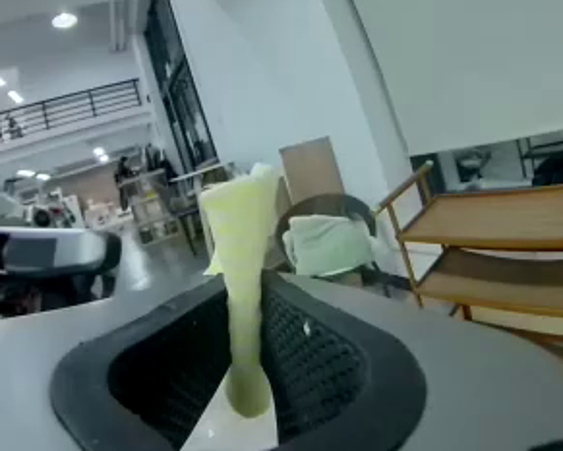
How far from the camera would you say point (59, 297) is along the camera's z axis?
0.178 m

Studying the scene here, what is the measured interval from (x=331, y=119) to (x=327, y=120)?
0.044 m

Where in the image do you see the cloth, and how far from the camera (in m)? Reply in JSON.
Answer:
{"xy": [240, 258], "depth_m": 0.107}

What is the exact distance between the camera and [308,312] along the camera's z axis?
3.52 inches

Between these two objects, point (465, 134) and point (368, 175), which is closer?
point (465, 134)

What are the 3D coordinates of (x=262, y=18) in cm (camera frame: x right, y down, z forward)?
(-10.2, -137.5, 163.3)

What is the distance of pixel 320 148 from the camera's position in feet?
5.855

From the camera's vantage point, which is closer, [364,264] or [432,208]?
[432,208]

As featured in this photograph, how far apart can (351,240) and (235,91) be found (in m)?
1.740

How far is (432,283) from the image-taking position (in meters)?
1.017

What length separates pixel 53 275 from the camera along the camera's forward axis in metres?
0.163

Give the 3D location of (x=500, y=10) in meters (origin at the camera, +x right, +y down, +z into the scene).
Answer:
(0.896, -0.744, 0.808)

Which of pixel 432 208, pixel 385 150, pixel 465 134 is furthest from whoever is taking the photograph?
pixel 385 150

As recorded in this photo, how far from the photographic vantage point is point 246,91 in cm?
221.2

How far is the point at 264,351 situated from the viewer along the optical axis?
0.115 meters

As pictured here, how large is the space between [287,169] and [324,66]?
0.886 metres

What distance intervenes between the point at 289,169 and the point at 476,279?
150.5 centimetres

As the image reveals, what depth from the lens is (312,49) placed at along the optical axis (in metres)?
1.445
